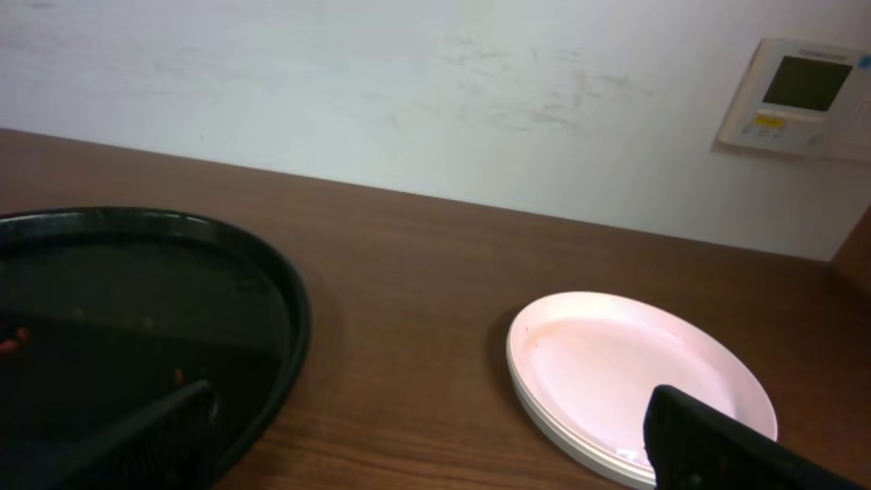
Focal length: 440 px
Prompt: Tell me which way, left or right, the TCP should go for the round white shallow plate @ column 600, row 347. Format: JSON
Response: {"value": "right"}

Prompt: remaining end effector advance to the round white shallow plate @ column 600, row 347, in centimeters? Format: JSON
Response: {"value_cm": 24.3}

